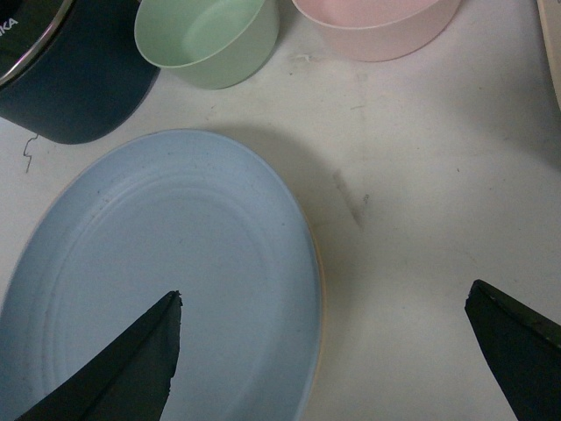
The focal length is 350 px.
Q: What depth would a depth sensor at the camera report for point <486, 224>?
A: about 0.186m
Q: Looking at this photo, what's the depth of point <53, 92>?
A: about 0.255m
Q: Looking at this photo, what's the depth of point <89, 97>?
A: about 0.277m
